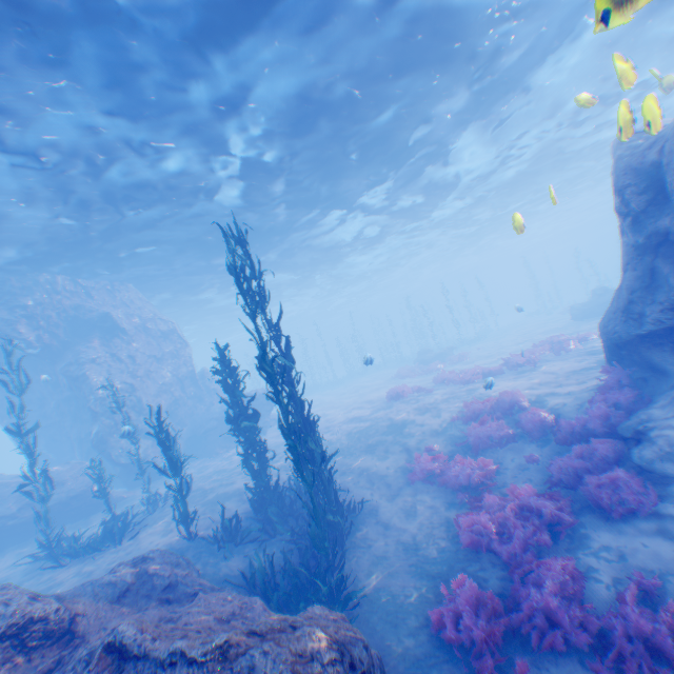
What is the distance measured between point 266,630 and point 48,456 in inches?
975

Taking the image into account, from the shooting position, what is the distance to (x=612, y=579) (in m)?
6.02

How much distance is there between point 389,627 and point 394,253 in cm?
3684

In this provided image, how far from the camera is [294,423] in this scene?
27.7 ft

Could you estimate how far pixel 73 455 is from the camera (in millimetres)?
21219

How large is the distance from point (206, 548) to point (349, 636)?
6.22 metres

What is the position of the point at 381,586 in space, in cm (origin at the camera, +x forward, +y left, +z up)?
(741, -98, -547)

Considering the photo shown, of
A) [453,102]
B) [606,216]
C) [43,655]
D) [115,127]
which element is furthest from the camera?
[606,216]

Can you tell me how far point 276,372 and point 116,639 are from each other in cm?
521

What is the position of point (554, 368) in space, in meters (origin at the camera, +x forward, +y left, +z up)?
(15.26, -9.85, -1.41)

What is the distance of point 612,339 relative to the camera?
30.7ft

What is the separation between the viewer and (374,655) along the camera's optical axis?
16.7ft

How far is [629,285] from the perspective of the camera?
8852 mm

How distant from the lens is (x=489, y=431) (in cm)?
1117

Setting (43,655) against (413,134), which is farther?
(413,134)

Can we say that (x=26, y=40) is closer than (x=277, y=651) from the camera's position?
No

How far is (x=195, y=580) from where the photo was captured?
694cm

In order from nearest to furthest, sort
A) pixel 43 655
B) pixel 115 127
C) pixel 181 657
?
1. pixel 181 657
2. pixel 43 655
3. pixel 115 127

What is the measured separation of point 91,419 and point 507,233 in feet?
174

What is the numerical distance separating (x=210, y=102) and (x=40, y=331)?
15168mm

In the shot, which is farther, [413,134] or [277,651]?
[413,134]

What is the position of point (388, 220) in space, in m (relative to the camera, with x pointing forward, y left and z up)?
(27.62, -4.19, 9.54)

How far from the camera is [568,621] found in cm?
521
